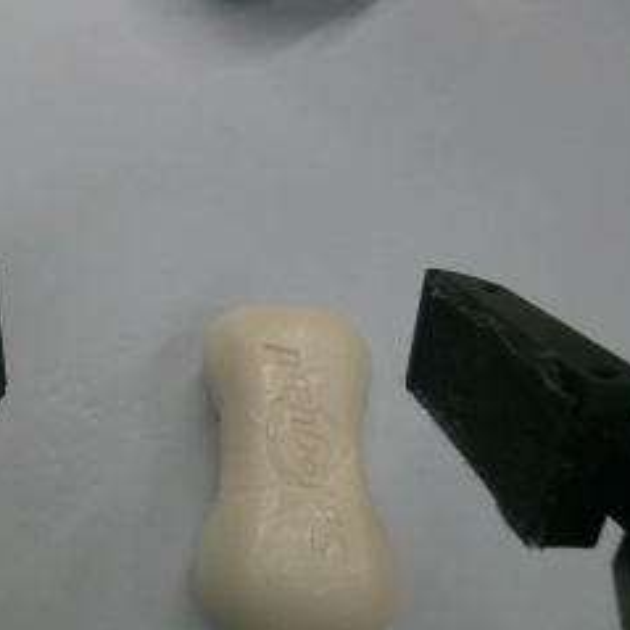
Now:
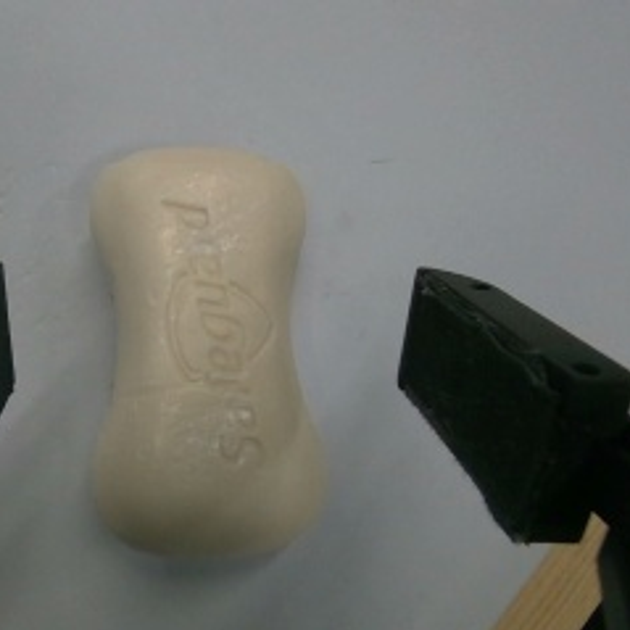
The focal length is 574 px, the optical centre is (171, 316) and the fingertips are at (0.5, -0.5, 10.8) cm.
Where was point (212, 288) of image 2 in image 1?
[303, 411]
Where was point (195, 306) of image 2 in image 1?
[290, 424]
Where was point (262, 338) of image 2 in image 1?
[342, 454]
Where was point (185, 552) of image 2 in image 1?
[279, 629]
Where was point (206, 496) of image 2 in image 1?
[300, 580]
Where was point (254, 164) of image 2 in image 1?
[332, 319]
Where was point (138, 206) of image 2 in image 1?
[244, 347]
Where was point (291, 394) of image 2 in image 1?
[368, 502]
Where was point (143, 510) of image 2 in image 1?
[245, 589]
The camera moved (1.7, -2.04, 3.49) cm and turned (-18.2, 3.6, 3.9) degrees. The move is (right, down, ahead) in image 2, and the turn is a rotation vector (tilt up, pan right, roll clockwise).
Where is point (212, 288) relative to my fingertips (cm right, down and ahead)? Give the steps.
Match in image 1: (303, 411)
Lens distortion: small
With the camera's turn undone = (303, 411) rotated by (18.2, -3.6, -3.9) degrees = (265, 219)
Disparity in y = 219 − 288 = -69 px
Pixels from centre = 219 − 316 = -97 px
Depth = (focal length × move down − pixels from centre × move ahead) ÷ disparity = (574 × (-2.04) − (-97) × 3.49) ÷ (-69) = (-1170.96 − (-338.53)) ÷ (-69) = -832.43 ÷ (-69) = 12.1 cm
Right of the camera = (x − centre x) × depth ÷ focal length = (212 − 171) × 12.1 ÷ 574 = 0.9 cm
Down from the camera = (y − centre y) × depth ÷ focal length = (288 − 316) × 12.1 ÷ 574 = -0.6 cm
From the fingertips = (right, down, depth) − fingertips = (0.9, -0.6, 12.1) − (0.5, -0.5, 10.8) = (0.4, -0.1, 1.3) cm
If I closed now, would that point be between the fingertips? maybe
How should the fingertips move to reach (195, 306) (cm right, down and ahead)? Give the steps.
Match in image 1: (290, 424)
Lens distortion: small
With the camera's turn undone = (290, 424) rotated by (18.2, -3.6, -3.9) degrees = (253, 233)
Disparity in y = 233 − 306 = -73 px
Pixels from centre = 233 − 316 = -83 px
Depth = (focal length × move down − pixels from centre × move ahead) ÷ disparity = (574 × (-2.04) − (-83) × 3.49) ÷ (-73) = (-1170.96 − (-289.67)) ÷ (-73) = -881.29 ÷ (-73) = 12.1 cm
Right of the camera = (x − centre x) × depth ÷ focal length = (195 − 171) × 12.1 ÷ 574 = 0.5 cm
Down from the camera = (y − centre y) × depth ÷ focal length = (306 − 316) × 12.1 ÷ 574 = -0.2 cm
From the fingertips = (right, down, depth) − fingertips = (0.5, -0.2, 12.1) − (0.5, -0.5, 10.8) = (0.0, 0.3, 1.3) cm
If I closed now, would that point be between the fingertips? maybe
